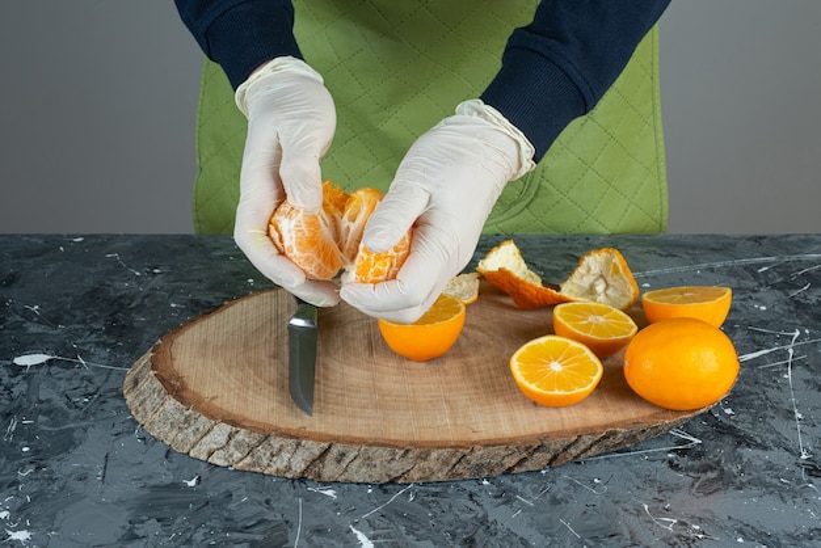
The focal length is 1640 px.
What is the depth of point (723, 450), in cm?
118.4
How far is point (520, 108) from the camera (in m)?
1.263
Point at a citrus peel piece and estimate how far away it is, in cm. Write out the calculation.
Pixel: (576, 287)
Opposite edges: (476, 269), (638, 285)
Apparent size = sqrt((638 - 476)**2 + (285 - 269)**2) = 163 px
True size ~ 13.3 cm
Distance from the camera = focal length * true size / apparent size = 1640 * 13.3 / 163 = 133.8 cm
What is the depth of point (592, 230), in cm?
159.3
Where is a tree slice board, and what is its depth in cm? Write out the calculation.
Pixel: (371, 399)
Opposite edges: (123, 387), (702, 411)
Apparent size = sqrt((702 - 123)**2 + (411 - 387)**2) = 579 px
True size ~ 41.6 cm
Distance from the camera = focal length * true size / apparent size = 1640 * 41.6 / 579 = 117.8 cm
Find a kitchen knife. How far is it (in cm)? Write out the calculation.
Pixel: (302, 355)
Opposite edges: (302, 409), (303, 300)
Apparent size = sqrt((303 - 302)**2 + (409 - 300)**2) = 109 px
True size ~ 8.0 cm
Distance from the camera = focal length * true size / apparent size = 1640 * 8.0 / 109 = 120.4 cm
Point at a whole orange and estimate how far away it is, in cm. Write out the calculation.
Pixel: (681, 363)
Opposite edges: (624, 362), (739, 365)
Apparent size = sqrt((739 - 624)**2 + (365 - 362)**2) = 115 px
True size ~ 8.1 cm
Distance from the camera = focal length * true size / apparent size = 1640 * 8.1 / 115 = 115.5 cm
